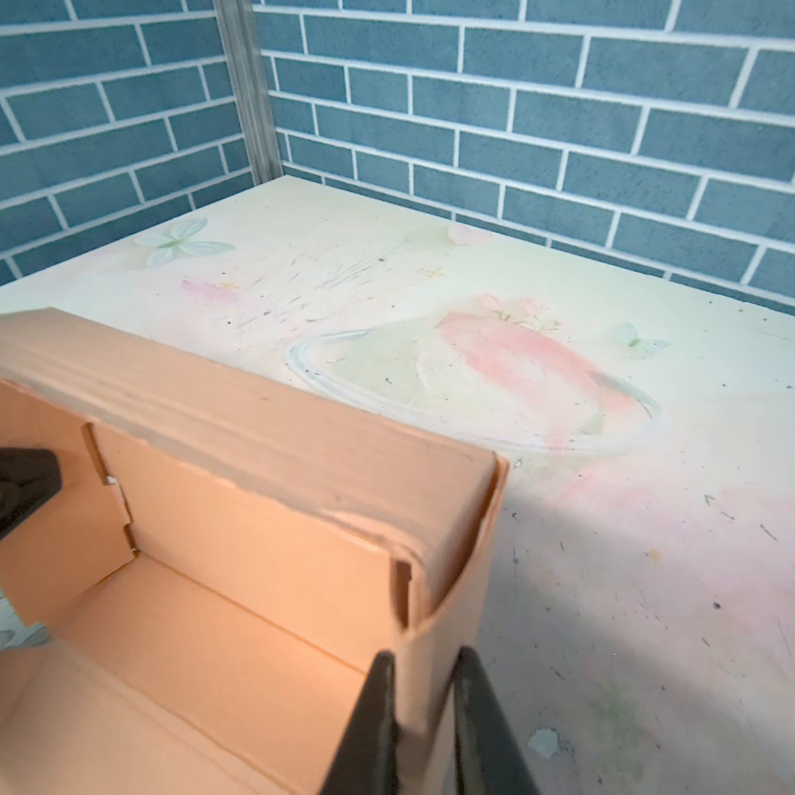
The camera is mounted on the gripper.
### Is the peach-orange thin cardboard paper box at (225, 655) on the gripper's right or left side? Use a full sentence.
Compared with the jaws, the peach-orange thin cardboard paper box is off to the left.

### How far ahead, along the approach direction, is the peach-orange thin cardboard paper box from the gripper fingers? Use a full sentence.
The forward distance from the fingertips along the approach axis to the peach-orange thin cardboard paper box is 56 millimeters.

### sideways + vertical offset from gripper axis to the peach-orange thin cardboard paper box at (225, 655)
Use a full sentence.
To center the peach-orange thin cardboard paper box at (225, 655) on the tool axis, the gripper moves 74 millimeters to the left and 70 millimeters down.

